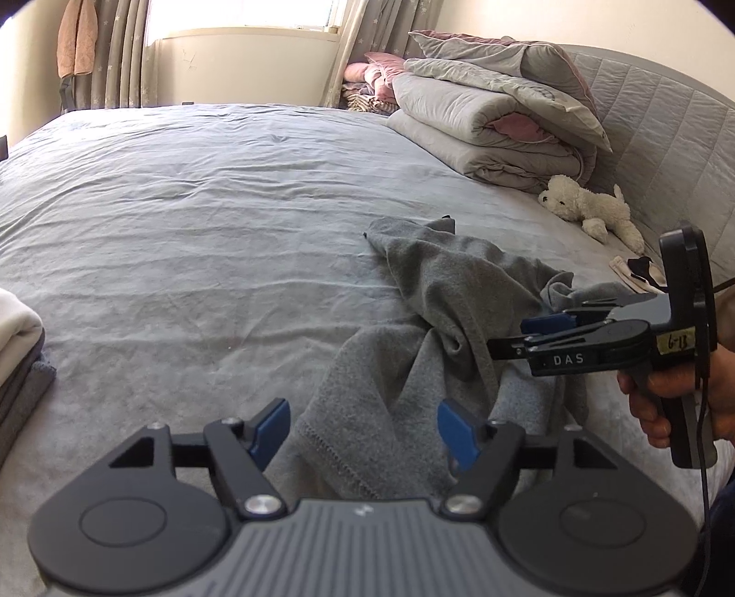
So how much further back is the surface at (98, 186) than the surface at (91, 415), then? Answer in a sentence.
Depth difference is 24.4 cm.
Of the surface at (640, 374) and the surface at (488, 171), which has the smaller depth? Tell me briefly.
The surface at (640, 374), it seems.
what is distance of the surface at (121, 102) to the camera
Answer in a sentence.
It's roughly 150.7 cm from the lens.
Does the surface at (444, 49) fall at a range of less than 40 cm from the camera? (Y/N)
N
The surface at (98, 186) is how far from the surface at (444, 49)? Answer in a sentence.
That's roughly 113.2 cm.
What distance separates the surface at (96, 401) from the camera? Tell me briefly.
Estimated at 17.7 cm.
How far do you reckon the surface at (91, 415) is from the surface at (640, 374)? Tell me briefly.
~37.2 cm
